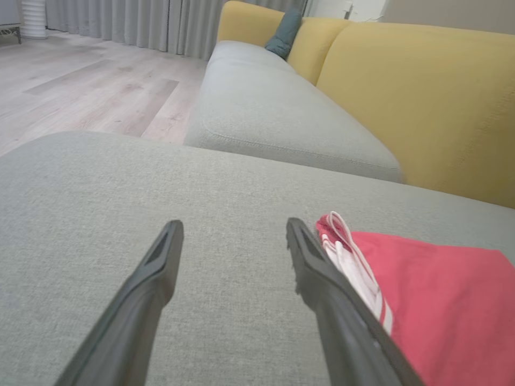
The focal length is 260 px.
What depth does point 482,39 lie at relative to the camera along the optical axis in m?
0.659

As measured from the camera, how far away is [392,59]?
3.057ft

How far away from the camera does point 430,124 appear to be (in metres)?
0.715

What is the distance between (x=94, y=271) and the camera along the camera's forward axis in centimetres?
19.0

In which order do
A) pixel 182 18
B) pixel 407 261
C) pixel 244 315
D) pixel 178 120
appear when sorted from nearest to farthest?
pixel 244 315
pixel 407 261
pixel 178 120
pixel 182 18

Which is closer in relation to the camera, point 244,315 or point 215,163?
point 244,315

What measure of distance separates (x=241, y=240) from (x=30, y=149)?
316 millimetres

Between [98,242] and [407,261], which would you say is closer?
[98,242]

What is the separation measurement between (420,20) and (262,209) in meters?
1.511

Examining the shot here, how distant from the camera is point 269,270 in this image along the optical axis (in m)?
0.233

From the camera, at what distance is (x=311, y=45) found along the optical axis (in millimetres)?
1741

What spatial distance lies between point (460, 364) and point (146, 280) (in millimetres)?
214

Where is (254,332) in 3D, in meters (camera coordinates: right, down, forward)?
(-0.002, 0.101, 0.184)

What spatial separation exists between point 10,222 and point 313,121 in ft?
2.190

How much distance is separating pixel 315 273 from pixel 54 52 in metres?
3.055

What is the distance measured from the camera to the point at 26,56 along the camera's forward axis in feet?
6.262

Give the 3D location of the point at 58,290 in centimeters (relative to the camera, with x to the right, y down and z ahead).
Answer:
(-14.3, 7.0, 17.1)

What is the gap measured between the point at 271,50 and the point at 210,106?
185.9cm

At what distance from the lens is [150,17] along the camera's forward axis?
312.4 centimetres

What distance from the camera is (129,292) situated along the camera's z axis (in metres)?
0.068

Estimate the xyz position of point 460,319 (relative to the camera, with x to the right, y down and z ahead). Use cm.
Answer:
(15.1, 9.4, 19.8)

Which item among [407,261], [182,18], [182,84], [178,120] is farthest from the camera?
[182,18]

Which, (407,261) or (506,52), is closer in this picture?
(407,261)
